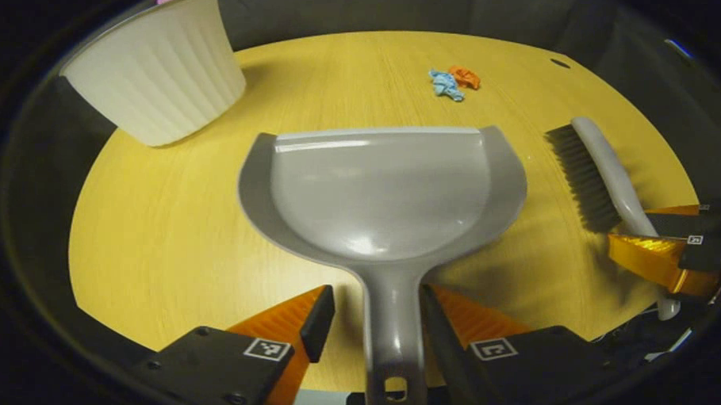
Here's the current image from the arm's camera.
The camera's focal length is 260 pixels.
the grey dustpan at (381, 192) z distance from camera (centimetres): 19.2
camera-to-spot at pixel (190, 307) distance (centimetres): 16.0
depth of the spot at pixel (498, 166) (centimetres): 18.0
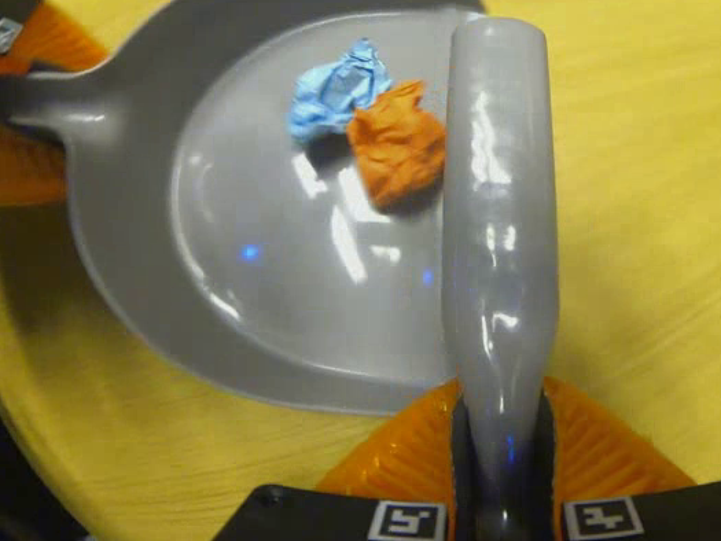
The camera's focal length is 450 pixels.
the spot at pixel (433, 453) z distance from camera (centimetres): 10.1
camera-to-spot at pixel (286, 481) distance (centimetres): 18.4
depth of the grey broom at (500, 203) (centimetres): 10.7
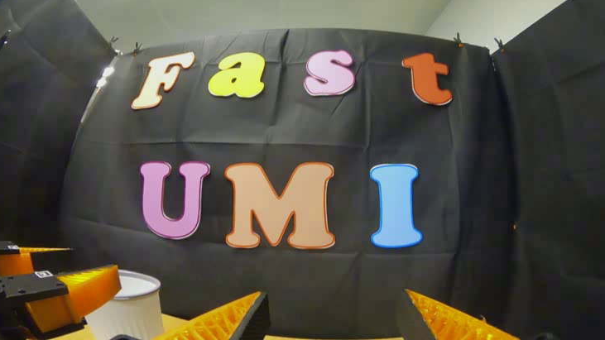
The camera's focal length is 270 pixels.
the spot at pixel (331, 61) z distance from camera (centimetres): 100.7
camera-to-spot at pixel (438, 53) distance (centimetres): 104.0
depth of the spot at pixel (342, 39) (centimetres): 104.3
